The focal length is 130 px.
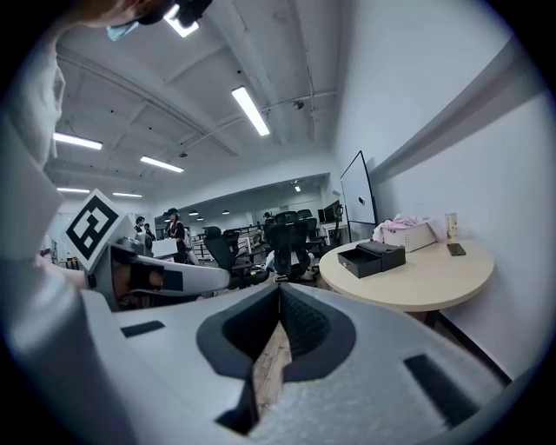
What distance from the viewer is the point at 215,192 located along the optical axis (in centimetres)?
399.9

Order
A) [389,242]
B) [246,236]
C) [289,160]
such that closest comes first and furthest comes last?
[389,242] → [289,160] → [246,236]

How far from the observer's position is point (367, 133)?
1.209 metres

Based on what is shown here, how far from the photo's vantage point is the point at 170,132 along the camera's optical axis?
91.23 inches

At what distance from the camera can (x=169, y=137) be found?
2479 mm

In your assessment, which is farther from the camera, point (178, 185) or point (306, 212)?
point (178, 185)

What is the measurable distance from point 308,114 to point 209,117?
2.160m

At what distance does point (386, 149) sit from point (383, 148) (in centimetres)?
5.4

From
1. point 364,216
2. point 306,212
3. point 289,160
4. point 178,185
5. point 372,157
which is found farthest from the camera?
point 178,185

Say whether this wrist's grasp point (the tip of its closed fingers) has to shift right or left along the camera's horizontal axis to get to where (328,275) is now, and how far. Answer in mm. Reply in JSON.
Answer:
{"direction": "right", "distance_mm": 237}

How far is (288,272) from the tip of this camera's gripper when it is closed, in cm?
147.4

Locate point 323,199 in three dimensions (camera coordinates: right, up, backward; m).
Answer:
(1.531, 0.709, -4.343)

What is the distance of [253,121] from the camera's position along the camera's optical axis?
1.984 meters

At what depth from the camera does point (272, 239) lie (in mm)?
1521

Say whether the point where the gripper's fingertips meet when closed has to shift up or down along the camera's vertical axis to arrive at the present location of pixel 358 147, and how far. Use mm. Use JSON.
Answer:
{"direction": "up", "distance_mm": 1107}

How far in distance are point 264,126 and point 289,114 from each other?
2.448 feet

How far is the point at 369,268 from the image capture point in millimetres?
459

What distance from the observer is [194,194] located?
166.24 inches

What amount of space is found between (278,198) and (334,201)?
6.287ft

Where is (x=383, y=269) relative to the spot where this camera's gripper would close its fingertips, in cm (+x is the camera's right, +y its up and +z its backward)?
(44.8, -15.7, -34.2)

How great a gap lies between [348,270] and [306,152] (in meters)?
3.496

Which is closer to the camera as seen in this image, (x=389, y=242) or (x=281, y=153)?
(x=389, y=242)

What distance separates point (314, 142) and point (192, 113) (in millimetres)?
3055

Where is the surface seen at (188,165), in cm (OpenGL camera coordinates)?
(-329.1, 199.6, -404.8)

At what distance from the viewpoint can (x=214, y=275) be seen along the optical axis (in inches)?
4.88

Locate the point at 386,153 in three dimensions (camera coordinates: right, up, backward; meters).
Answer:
(1.044, 0.650, -0.986)
